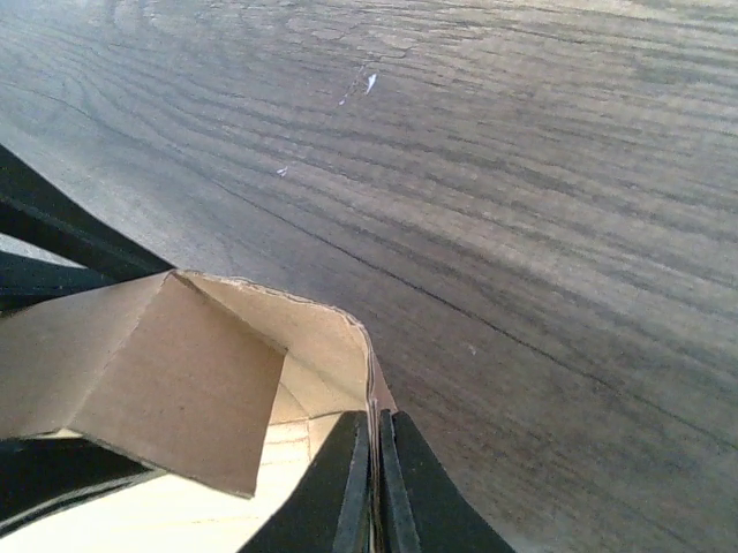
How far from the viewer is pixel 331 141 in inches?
8.91

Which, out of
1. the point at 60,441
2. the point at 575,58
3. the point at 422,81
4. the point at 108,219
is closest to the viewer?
the point at 60,441

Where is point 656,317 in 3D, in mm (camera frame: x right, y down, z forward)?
(95, 13, 146)

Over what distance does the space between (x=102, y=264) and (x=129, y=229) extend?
17.0 centimetres

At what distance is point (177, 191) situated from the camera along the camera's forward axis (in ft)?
0.863

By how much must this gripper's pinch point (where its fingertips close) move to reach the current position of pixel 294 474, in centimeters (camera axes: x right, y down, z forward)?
(-2.9, 4.1, 7.6)

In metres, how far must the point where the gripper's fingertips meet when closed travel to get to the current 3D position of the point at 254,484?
0.031

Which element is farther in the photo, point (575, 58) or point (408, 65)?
point (408, 65)

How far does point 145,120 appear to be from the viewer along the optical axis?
29.9 cm

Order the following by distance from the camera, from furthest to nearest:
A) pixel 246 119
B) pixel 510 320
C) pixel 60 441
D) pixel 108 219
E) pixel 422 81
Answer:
pixel 108 219 → pixel 246 119 → pixel 422 81 → pixel 510 320 → pixel 60 441

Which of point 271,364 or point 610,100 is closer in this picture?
point 271,364

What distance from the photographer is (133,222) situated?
27.1cm

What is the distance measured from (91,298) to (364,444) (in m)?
0.087

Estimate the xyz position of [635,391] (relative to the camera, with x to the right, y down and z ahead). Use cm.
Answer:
(8.6, 3.7, 14.2)

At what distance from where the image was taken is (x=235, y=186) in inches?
9.62

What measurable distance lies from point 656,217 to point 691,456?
78mm

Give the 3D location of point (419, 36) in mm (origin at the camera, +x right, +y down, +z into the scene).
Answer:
(26, -120, 224)

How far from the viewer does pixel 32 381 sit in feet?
0.318

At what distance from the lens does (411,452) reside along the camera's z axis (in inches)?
2.91

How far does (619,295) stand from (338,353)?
101mm

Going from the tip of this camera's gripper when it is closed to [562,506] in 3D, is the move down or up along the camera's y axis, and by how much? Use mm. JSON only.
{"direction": "down", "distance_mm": 38}

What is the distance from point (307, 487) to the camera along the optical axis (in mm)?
64

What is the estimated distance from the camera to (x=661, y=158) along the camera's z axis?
16.0 centimetres

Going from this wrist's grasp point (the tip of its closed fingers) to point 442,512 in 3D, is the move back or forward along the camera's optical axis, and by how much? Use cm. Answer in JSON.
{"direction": "back", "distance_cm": 3.8}

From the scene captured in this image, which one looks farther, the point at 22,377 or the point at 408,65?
the point at 408,65

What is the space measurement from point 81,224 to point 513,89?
0.562ft

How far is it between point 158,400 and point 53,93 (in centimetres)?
38.6
